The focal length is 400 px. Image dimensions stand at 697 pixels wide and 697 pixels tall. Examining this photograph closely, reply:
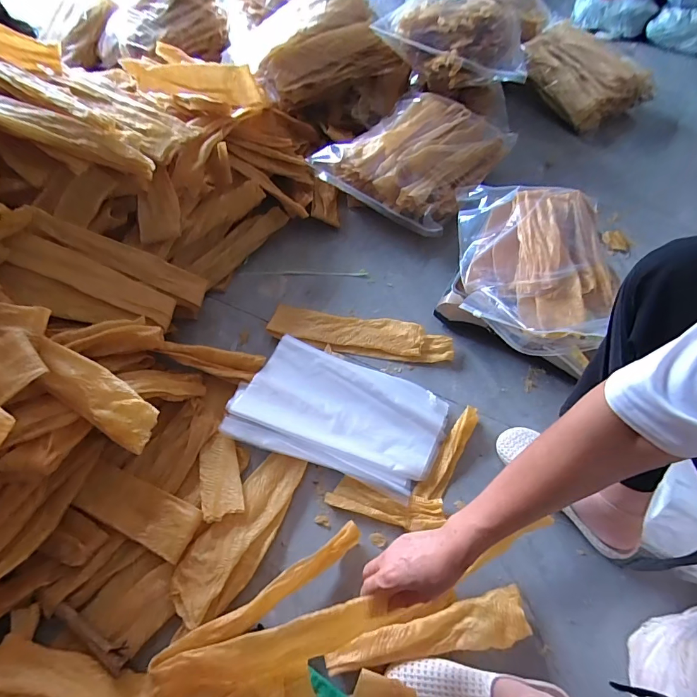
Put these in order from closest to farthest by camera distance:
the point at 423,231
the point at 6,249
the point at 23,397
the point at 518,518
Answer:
the point at 518,518, the point at 23,397, the point at 6,249, the point at 423,231

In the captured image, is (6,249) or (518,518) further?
(6,249)

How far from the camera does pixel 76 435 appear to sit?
56.5cm

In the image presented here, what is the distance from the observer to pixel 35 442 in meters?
0.532

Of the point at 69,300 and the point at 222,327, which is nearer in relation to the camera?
the point at 69,300

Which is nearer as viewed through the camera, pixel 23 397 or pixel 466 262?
pixel 23 397

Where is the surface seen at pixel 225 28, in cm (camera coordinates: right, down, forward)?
(-42.6, -110.8, 138.6)

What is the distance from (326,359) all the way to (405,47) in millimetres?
911

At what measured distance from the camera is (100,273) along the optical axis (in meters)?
0.728

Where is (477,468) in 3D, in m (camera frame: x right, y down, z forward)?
(0.224, 0.208, 0.693)

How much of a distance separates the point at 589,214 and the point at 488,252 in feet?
0.902

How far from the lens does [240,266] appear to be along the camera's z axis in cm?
93.9

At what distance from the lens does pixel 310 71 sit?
1061 millimetres

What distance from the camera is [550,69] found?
125.5 centimetres

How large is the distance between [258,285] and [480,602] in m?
0.726

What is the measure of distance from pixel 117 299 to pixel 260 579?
532 millimetres

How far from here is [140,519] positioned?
0.601 meters

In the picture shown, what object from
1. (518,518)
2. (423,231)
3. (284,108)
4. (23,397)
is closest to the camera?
(518,518)

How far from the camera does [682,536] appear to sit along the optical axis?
0.589 metres

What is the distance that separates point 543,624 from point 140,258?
0.904 m

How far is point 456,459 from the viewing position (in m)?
0.693

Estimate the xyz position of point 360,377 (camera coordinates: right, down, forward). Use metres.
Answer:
(0.023, 0.055, 0.743)

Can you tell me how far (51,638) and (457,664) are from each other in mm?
532
